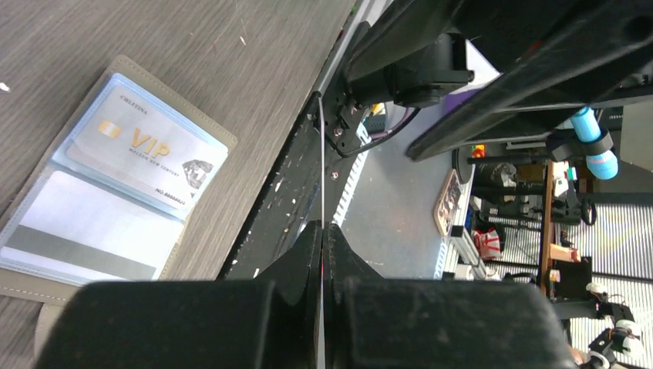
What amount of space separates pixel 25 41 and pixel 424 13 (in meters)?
0.227

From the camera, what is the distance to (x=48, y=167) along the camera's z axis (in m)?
0.196

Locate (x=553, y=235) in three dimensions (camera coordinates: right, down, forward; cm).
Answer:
(189.0, 42.4, 275.4)

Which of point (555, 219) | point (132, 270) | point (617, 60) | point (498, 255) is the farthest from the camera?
point (498, 255)

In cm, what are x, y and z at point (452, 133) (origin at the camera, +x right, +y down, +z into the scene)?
(4.9, -2.0, 13.1)

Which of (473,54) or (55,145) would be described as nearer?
(55,145)

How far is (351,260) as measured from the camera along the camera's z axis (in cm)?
9.5

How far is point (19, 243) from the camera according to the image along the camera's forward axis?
18.4 cm

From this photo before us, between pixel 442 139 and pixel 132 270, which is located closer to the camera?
pixel 442 139

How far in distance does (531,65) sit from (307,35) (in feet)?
1.049

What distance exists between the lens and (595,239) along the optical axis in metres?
3.304

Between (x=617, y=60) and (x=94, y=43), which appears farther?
(x=94, y=43)

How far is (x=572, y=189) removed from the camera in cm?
270.4

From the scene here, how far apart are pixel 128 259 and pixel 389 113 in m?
0.429

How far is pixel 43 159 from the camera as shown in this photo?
0.199m

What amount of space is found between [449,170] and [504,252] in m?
3.110

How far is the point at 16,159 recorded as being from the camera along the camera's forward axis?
0.631ft

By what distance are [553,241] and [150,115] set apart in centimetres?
330.5

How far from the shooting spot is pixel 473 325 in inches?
1.23

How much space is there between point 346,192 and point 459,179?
435 millimetres

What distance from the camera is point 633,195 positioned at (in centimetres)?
355.8

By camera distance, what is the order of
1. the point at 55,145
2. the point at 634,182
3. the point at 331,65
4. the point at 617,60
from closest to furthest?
the point at 617,60, the point at 55,145, the point at 331,65, the point at 634,182

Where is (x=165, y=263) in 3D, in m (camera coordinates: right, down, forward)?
(-0.121, 0.060, 0.249)
